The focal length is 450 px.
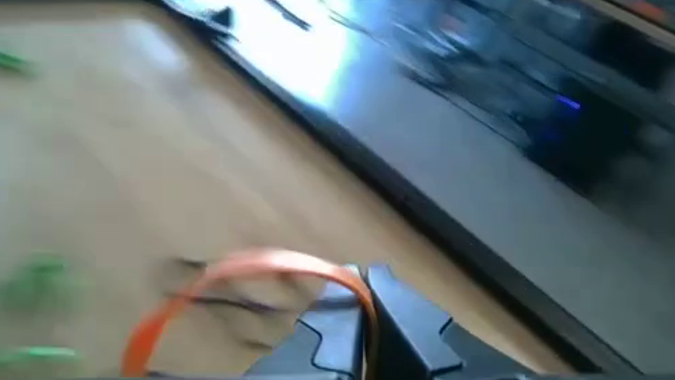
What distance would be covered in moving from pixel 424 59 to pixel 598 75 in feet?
3.717

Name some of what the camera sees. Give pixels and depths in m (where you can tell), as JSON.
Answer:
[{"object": "table", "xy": [83, 165], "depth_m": 0.326}, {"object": "green bands", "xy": [28, 289]}, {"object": "orange rubber band", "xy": [237, 289]}]

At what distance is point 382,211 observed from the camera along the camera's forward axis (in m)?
0.404

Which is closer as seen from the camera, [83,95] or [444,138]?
[83,95]

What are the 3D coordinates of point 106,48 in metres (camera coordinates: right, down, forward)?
(-0.241, -0.147, 0.462)

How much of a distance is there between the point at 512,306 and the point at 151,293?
0.268 meters

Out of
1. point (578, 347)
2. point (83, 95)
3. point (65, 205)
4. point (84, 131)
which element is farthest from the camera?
point (83, 95)

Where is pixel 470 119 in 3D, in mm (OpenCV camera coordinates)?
(843, -447, 2869)

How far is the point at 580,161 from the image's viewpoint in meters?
2.686

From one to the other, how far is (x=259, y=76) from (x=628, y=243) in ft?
7.913

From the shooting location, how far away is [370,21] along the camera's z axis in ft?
11.843

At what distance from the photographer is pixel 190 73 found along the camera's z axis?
1.566ft

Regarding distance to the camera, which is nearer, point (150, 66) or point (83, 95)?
point (83, 95)

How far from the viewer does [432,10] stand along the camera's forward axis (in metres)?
3.382

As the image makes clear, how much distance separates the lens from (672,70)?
2493 mm

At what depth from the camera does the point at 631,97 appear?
2615mm

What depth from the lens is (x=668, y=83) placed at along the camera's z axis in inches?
99.13

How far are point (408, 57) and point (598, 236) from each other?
174.6 centimetres
